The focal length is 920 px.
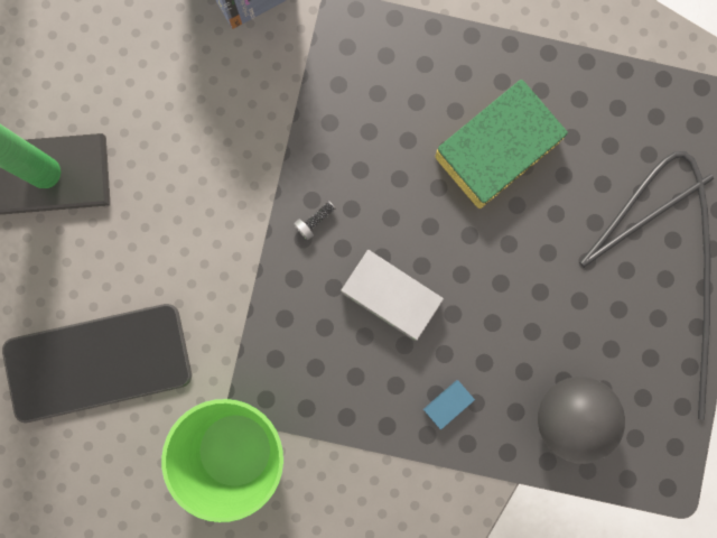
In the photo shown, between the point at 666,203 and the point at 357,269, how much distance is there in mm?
277

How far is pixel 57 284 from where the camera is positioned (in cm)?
79.5

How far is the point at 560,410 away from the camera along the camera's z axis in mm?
725

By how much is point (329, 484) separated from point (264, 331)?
0.14m

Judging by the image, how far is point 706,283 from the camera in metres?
0.79

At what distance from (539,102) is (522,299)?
169 millimetres

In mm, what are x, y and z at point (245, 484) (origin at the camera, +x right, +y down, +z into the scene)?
(-94, 179, 772)

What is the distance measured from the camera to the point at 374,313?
77.3cm

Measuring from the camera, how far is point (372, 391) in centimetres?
78.6

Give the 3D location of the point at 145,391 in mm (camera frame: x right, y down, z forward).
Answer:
(-178, 103, 778)

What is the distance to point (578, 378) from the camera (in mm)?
746

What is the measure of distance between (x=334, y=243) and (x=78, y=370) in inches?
9.39

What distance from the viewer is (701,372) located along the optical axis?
0.79m

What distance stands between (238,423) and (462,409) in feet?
0.62

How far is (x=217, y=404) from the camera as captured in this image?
0.71 metres

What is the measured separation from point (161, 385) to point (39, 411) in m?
0.10

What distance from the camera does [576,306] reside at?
0.79 meters

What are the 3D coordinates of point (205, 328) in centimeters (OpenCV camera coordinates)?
(-13.0, 5.1, 79.1)
